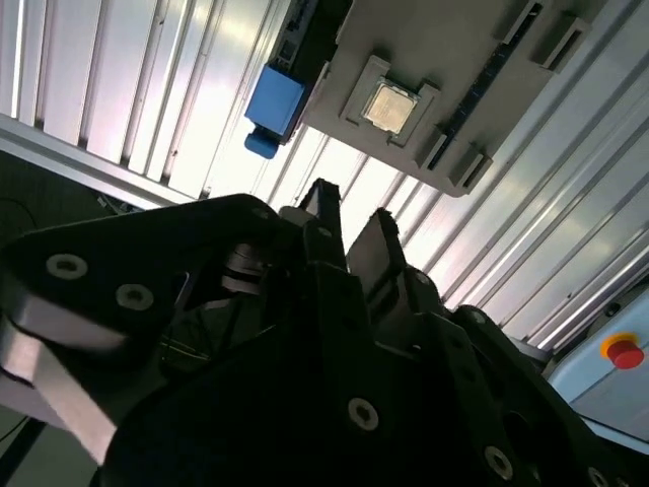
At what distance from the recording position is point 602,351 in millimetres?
418

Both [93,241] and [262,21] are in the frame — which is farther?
[262,21]

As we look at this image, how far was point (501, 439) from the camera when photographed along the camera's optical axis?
7.4 centimetres

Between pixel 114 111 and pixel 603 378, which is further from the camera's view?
pixel 603 378

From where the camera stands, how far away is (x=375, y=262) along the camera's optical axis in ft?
0.461

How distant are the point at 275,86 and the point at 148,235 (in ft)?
0.400

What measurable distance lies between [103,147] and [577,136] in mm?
428

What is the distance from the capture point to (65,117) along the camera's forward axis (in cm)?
36.1

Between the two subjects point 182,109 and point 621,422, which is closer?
point 182,109

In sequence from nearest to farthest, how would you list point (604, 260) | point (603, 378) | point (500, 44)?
point (500, 44) → point (604, 260) → point (603, 378)

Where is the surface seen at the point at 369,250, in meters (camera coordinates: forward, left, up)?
(0.149, -0.017, -0.004)

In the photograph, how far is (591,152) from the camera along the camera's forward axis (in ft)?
1.160

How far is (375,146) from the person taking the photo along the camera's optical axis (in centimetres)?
35.1

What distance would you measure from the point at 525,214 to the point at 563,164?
5.5cm

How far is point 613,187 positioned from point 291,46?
34.3 centimetres

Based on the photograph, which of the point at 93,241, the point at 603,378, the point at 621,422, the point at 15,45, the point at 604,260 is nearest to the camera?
the point at 93,241

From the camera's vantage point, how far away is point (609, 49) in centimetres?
31.1

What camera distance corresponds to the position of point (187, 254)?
0.088 metres

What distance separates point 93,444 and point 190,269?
0.117 feet

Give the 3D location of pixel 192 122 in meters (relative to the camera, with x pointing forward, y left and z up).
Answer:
(0.358, 0.117, 0.106)

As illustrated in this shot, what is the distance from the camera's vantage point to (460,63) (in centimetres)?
31.4

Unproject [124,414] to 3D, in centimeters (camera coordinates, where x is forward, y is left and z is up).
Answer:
(6.4, 3.2, -2.8)

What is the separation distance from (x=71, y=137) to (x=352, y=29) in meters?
0.272
